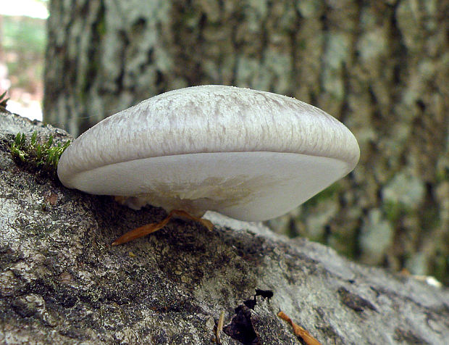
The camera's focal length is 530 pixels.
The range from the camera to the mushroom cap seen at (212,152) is 0.15 meters.
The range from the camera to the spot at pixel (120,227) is 0.18 meters.
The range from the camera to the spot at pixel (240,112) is 0.15 meters.
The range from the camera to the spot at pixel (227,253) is 0.19 meters.
